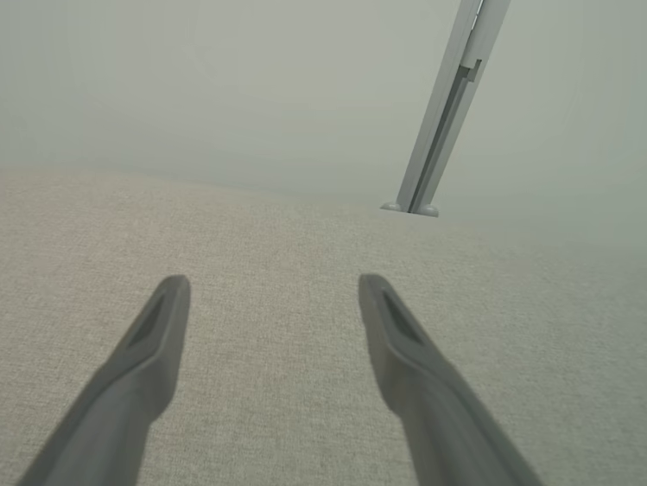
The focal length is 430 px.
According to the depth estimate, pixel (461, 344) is 12.0 inches from the camera.
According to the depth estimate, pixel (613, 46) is 26.4 inches from the camera.
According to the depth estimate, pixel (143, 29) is 23.3 inches from the camera.
